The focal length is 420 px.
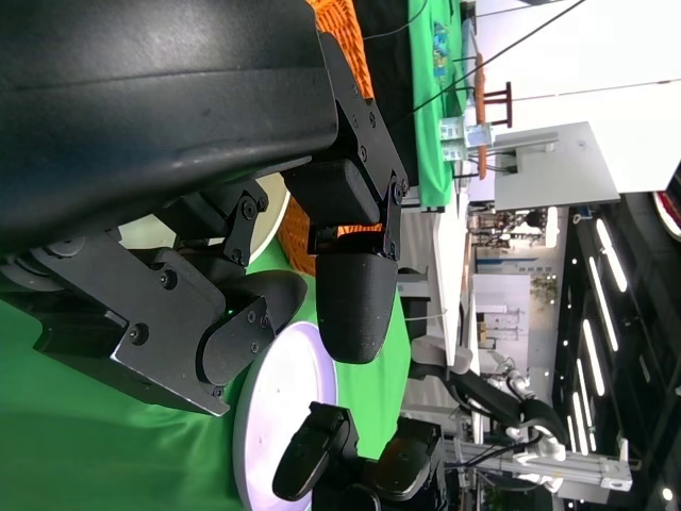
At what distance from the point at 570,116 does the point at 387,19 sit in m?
1.64

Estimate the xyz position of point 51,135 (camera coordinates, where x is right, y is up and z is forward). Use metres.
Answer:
(-0.037, 0.015, 0.052)

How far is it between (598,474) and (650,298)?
13.630ft

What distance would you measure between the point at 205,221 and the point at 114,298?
54 millimetres

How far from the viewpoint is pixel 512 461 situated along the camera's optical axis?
8.219 feet

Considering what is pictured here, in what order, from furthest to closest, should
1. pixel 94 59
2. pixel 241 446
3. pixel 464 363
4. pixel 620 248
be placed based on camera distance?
pixel 620 248
pixel 464 363
pixel 241 446
pixel 94 59

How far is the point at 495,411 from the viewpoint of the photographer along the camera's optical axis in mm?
1905

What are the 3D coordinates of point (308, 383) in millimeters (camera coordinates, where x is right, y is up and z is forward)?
(-46, -145, 476)

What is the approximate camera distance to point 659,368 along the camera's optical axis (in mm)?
5259

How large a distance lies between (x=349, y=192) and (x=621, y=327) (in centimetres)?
653.2

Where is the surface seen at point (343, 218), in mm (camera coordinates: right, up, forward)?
(-2, 12, 135)

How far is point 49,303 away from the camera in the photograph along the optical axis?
0.262 ft

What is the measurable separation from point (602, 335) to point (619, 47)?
4.79 meters

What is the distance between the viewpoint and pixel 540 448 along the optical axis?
92.58 inches

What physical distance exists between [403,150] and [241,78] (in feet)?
3.24

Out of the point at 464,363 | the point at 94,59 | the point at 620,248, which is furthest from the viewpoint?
the point at 620,248

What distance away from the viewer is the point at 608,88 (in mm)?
1947

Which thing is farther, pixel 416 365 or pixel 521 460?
pixel 521 460

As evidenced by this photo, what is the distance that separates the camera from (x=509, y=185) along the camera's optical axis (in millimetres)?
1445

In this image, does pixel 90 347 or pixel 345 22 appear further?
pixel 345 22

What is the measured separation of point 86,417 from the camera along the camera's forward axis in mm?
266

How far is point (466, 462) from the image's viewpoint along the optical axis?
8.415 ft

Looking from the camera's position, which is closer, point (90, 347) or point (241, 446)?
point (90, 347)
